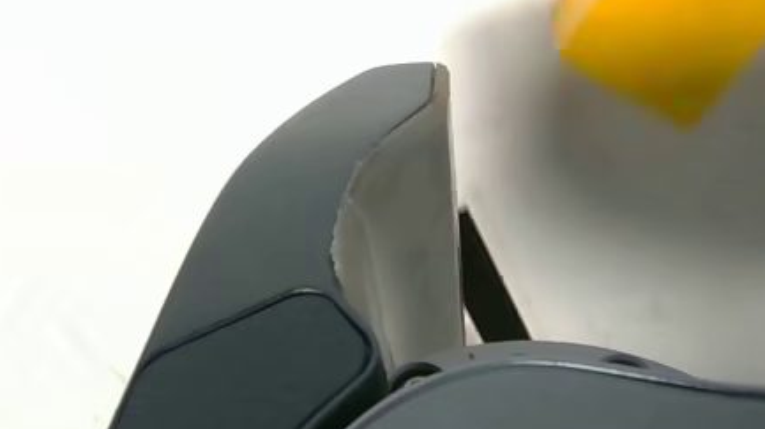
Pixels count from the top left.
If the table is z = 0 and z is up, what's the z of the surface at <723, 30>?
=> around 1.6 inches
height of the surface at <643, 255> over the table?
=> around 0.0 inches
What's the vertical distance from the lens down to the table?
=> around 8.0 inches
